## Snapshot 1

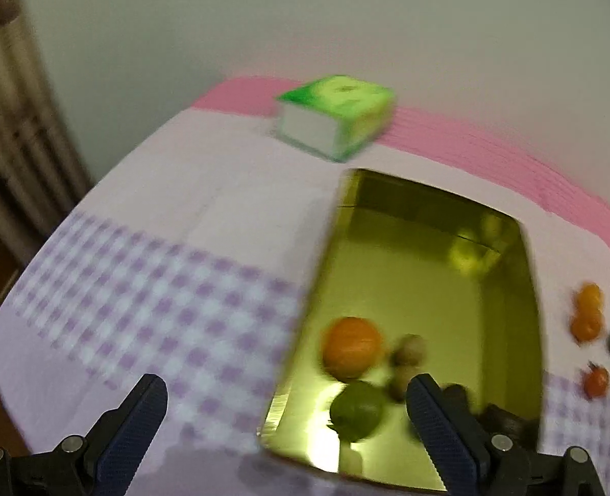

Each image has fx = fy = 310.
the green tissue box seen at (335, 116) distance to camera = 31.6 cm
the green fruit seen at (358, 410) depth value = 15.8 cm
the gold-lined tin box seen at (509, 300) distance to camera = 24.0 cm
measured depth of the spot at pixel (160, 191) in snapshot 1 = 31.5 cm
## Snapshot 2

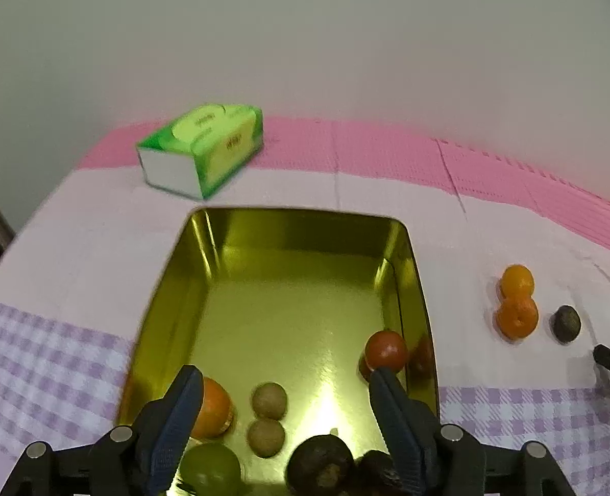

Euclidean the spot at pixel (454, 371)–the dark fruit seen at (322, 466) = 12.6 cm
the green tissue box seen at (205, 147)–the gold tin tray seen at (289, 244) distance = 13.6 cm
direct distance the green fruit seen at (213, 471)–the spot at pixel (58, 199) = 41.5 cm
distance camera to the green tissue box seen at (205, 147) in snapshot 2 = 30.0 cm
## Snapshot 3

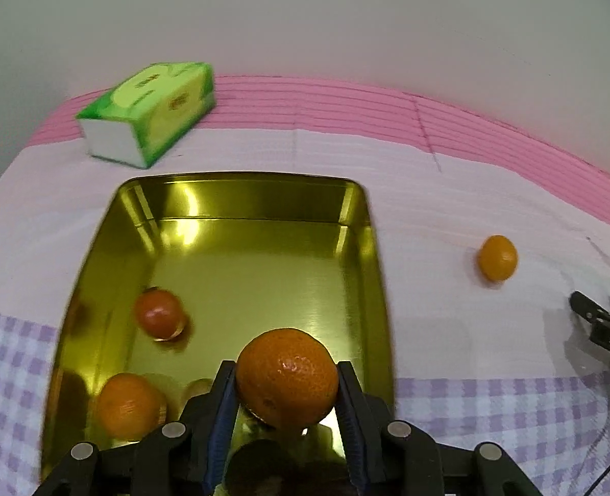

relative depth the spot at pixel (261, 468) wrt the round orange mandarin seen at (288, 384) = 2.9 cm
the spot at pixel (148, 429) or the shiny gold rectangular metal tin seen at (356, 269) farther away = The shiny gold rectangular metal tin seen at (356, 269)
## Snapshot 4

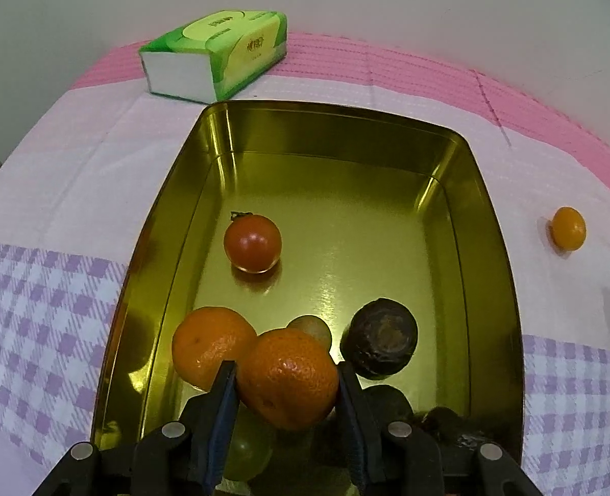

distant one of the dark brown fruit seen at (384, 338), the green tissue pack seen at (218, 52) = The green tissue pack
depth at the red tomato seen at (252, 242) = 15.6 cm
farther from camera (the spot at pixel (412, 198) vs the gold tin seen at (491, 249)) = The spot at pixel (412, 198)
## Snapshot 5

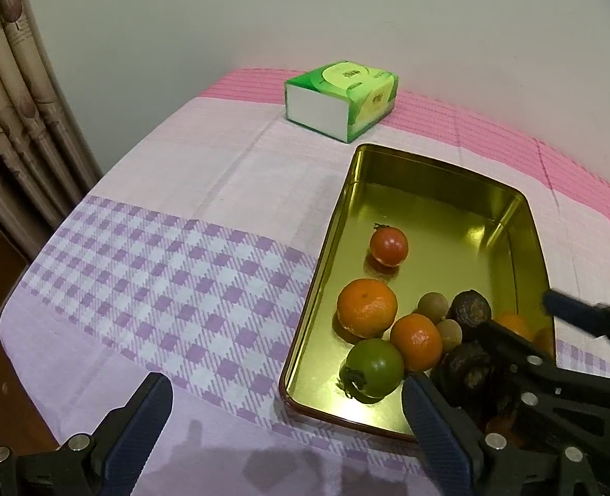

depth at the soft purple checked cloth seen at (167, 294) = 23.1 cm
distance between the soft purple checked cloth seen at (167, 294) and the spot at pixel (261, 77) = 43.5 cm
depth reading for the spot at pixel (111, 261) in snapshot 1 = 25.4 cm
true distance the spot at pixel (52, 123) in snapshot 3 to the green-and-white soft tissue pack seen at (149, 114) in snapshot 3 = 28.2 cm
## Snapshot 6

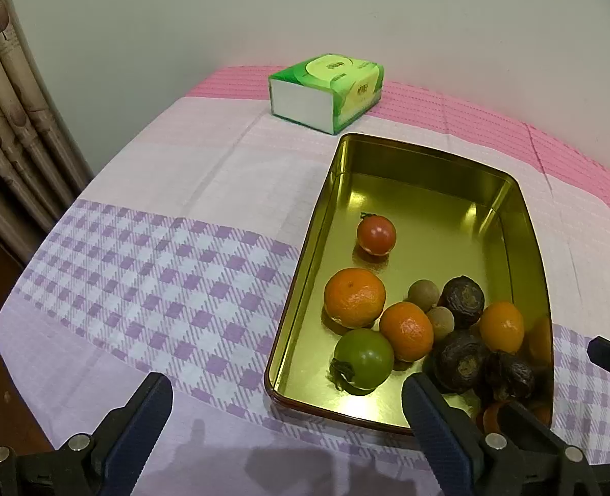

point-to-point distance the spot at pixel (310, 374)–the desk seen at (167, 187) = 23.9 cm
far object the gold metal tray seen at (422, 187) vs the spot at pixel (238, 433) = The gold metal tray seen at (422, 187)
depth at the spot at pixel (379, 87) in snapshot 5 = 35.1 cm
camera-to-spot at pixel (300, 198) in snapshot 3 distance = 22.2 cm
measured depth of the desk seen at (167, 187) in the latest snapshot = 30.7 cm
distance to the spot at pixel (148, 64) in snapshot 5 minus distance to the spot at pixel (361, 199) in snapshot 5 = 28.3 cm
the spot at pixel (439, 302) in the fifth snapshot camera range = 20.6 cm
